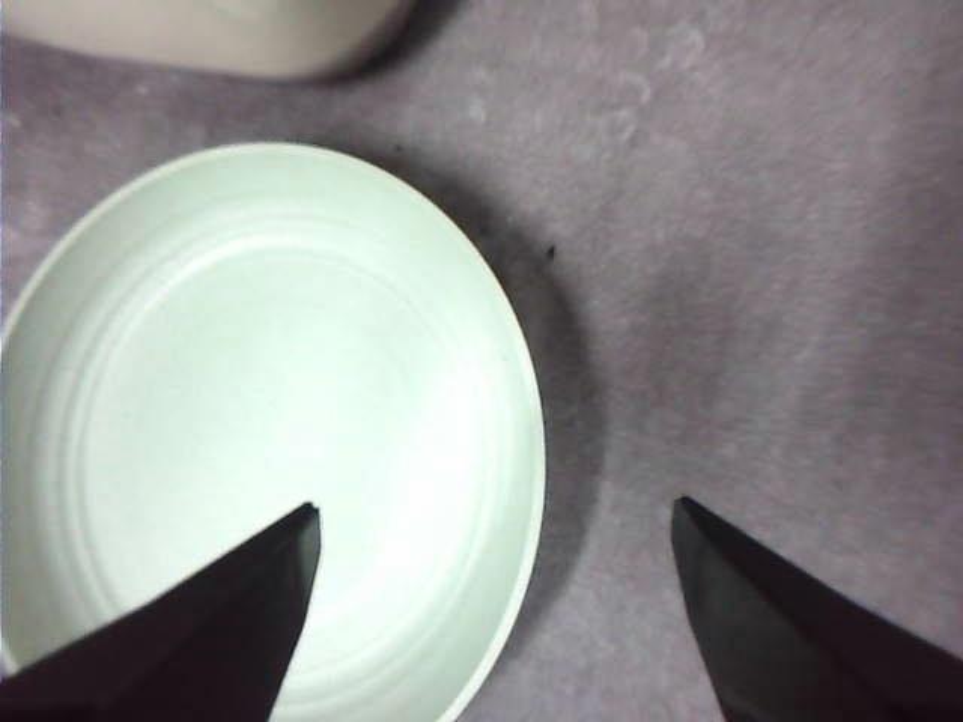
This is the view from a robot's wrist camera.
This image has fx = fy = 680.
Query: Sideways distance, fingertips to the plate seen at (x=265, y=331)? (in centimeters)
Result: My estimate is 7.9 centimeters to the left.
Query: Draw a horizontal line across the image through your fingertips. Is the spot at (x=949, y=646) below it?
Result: Yes.
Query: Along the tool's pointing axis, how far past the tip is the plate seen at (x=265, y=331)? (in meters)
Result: Something like 0.118 meters.
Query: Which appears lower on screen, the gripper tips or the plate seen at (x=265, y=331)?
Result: The gripper tips are lower in the frame.
